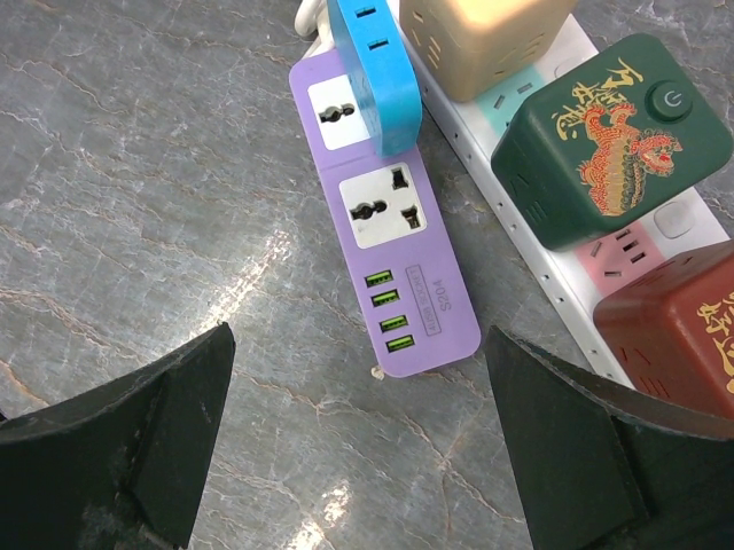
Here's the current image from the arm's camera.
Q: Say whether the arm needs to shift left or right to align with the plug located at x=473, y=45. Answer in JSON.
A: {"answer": "right"}
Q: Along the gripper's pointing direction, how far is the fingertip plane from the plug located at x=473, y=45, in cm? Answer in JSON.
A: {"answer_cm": 9.5}
